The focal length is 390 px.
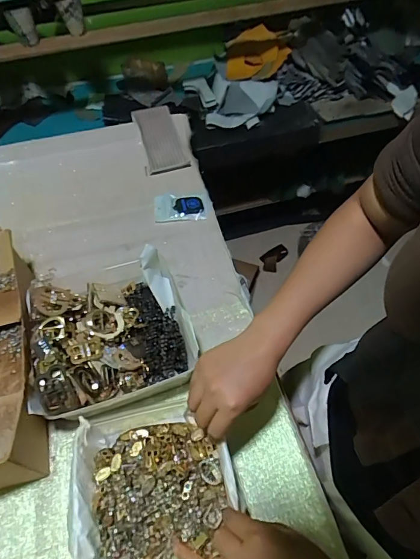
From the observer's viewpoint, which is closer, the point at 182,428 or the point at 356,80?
the point at 182,428

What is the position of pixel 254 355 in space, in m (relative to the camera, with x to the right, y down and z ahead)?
(0.045, 0.077, 0.397)

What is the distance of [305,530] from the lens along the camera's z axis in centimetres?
43.6

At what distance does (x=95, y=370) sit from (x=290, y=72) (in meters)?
0.916

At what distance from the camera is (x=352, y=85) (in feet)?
3.312

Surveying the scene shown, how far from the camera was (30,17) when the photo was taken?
2.489ft

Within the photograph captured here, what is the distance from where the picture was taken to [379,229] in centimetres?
40.0

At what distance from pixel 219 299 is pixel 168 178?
29.3 centimetres

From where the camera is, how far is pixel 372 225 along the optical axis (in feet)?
1.311

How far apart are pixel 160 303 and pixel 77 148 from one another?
1.390 ft

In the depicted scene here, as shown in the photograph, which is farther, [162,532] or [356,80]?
[356,80]

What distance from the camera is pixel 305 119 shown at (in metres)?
0.995

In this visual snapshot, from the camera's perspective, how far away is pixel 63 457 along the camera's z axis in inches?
18.94

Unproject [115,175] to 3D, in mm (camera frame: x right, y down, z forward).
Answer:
(-181, -199, 746)

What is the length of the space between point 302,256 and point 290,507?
286 mm

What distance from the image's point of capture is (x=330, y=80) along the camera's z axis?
1.015 m

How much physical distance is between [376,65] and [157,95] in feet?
1.927

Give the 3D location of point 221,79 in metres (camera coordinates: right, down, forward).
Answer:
(0.028, -0.509, 0.993)

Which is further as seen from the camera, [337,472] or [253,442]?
[253,442]

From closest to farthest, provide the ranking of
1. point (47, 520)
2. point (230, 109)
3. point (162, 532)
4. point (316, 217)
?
1. point (162, 532)
2. point (47, 520)
3. point (230, 109)
4. point (316, 217)

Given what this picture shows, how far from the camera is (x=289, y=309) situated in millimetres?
412

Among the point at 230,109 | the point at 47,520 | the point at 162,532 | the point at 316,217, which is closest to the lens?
the point at 162,532

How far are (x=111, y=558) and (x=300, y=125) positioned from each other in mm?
958
